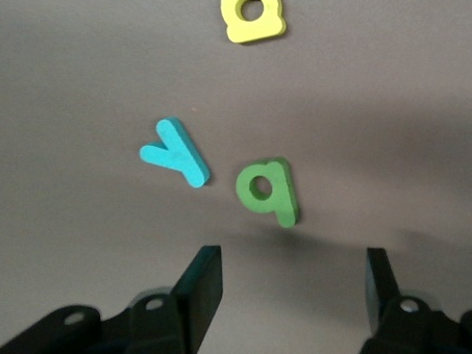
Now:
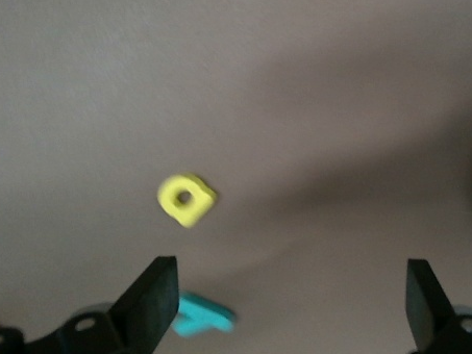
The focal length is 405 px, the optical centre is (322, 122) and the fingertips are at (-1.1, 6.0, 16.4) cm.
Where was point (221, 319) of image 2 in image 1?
[195, 168]
